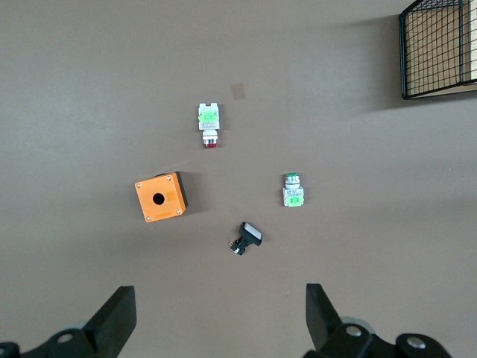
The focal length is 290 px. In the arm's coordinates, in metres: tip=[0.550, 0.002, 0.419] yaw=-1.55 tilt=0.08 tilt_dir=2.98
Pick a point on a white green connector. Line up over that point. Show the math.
White green connector: at (294, 193)
Where the gripper would land: (238, 178)
Gap right in the picture ~ 0.106 m
Gap up in the picture ~ -0.028 m
Picture right, in the arm's axes = (cos(yaw), sin(yaw)) = (cos(-1.55), sin(-1.55)) = (0.021, -1.000)
Picture up, in the arm's axes = (-sin(yaw), cos(yaw)) = (1.000, 0.021)
Move = gap right * picture right + gap up * picture up = 0.106 * (0.021, -1.000) + (-0.028) * (1.000, 0.021) = (-0.026, -0.107) m
Target = tip + move = (0.550, 0.002) + (-0.026, -0.107) = (0.524, -0.105) m
Length of the move = sqrt((-0.026)**2 + (-0.107)**2) = 0.110 m
Lined up before moving (within 0.02 m)? 0.110 >= 0.02, so no
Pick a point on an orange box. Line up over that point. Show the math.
Orange box: at (161, 194)
Where the gripper would land: (238, 178)
Gap right in the picture ~ -0.143 m
Gap up in the picture ~ -0.020 m
Picture right, in the arm's axes = (cos(yaw), sin(yaw)) = (cos(-1.55), sin(-1.55)) = (0.021, -1.000)
Picture up, in the arm's axes = (-sin(yaw), cos(yaw)) = (1.000, 0.021)
Move = gap right * picture right + gap up * picture up = -0.143 * (0.021, -1.000) + (-0.020) * (1.000, 0.021) = (-0.023, 0.143) m
Target = tip + move = (0.550, 0.002) + (-0.023, 0.143) = (0.527, 0.145) m
Length of the move = sqrt((-0.023)**2 + 0.143**2) = 0.145 m
Lined up before moving (within 0.02 m)? 0.145 >= 0.02, so no
